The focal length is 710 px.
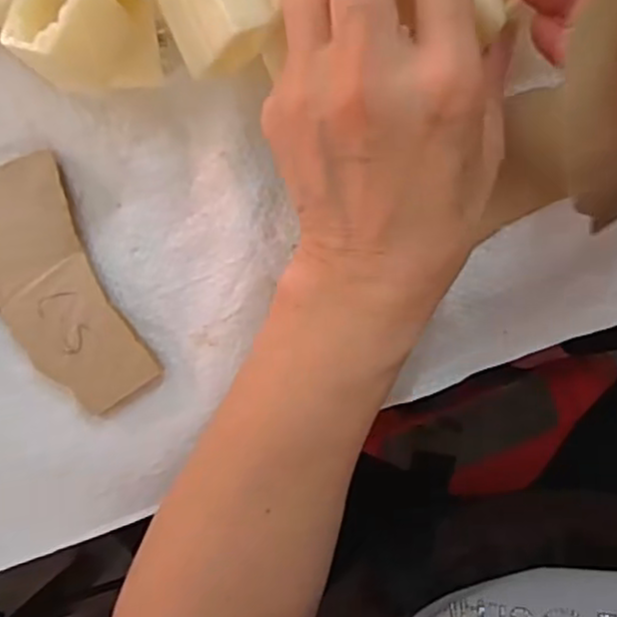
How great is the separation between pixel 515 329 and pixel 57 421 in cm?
21.3

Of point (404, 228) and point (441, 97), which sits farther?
point (404, 228)

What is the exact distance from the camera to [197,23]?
0.844 ft

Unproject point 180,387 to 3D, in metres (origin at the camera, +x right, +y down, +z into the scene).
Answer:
(-0.056, 0.036, 0.325)

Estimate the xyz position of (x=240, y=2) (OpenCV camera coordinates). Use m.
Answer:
(-0.021, -0.100, 0.249)

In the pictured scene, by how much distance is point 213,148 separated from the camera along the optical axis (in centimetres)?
31.6

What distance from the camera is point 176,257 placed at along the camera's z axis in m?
0.327

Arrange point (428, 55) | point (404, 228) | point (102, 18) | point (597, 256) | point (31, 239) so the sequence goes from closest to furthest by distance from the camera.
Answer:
point (428, 55) < point (404, 228) < point (102, 18) < point (597, 256) < point (31, 239)

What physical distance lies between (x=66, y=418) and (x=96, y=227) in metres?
0.088

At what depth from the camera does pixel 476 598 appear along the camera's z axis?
287mm

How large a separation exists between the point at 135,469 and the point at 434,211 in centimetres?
19.5

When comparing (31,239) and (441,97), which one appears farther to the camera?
(31,239)

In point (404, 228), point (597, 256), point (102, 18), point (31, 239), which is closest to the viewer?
point (404, 228)

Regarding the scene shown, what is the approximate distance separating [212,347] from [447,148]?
0.149 meters

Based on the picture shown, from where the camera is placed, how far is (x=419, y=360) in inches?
12.53

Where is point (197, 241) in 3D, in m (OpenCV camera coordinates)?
(-0.047, -0.029, 0.322)

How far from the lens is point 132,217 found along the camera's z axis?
331 millimetres

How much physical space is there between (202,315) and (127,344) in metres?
0.034

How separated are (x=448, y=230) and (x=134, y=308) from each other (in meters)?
0.161

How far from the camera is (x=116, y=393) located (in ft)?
1.074

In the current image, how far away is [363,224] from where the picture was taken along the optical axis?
228 millimetres

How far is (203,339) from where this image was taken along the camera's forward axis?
0.319 meters

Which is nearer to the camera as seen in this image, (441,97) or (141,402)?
(441,97)
